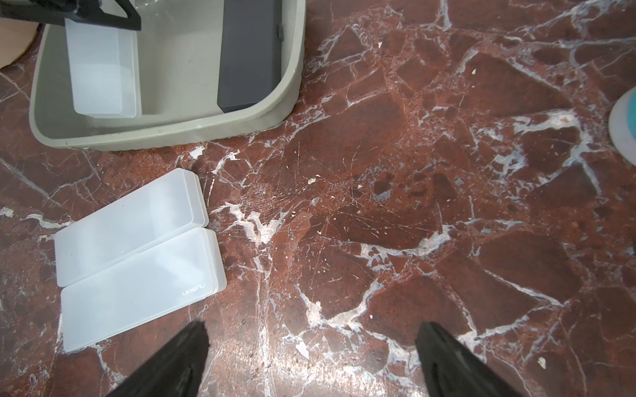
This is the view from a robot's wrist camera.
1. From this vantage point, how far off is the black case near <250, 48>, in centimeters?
approx. 26.3 centimeters
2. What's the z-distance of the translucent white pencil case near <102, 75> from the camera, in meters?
approx. 0.263 meters
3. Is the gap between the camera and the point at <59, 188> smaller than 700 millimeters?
yes
